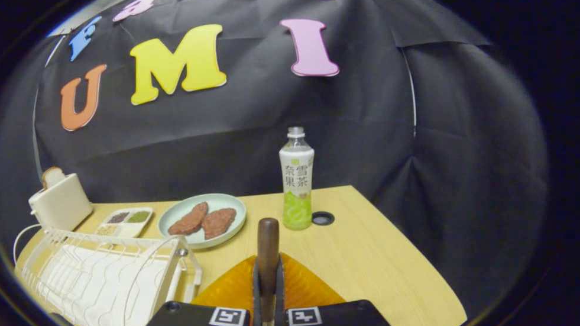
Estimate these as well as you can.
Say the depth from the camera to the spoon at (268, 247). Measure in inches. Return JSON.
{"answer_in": 4.7}

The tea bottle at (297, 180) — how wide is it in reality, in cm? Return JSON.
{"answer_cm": 4.8}

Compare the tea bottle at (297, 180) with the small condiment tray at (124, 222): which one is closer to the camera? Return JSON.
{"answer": "tea bottle"}

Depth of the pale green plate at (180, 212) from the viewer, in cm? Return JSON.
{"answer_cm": 43.6}

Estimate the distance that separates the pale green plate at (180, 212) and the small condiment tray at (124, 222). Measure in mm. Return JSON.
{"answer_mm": 174}

